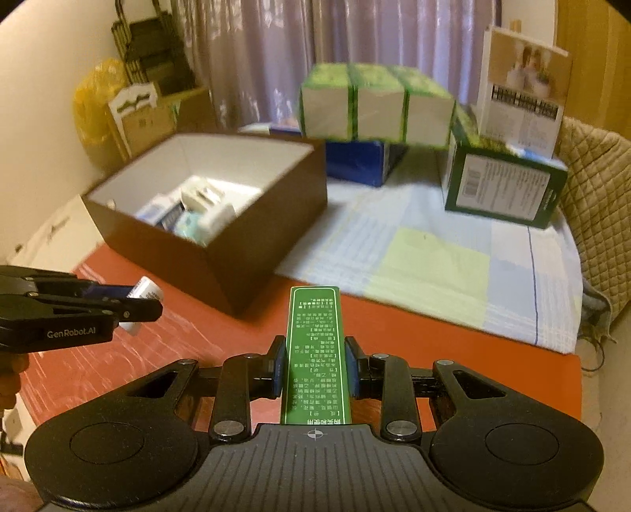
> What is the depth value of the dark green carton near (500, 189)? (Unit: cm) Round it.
About 39 cm from the camera.
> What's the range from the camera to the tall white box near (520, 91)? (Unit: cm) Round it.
Close to 29 cm.
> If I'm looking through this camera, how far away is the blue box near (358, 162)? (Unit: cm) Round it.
Maybe 48 cm.
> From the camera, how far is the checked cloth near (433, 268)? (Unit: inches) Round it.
I'd say 14 in.
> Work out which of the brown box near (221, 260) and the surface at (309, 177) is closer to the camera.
That would be the brown box near (221, 260).
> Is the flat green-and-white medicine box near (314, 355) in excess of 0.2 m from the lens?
No
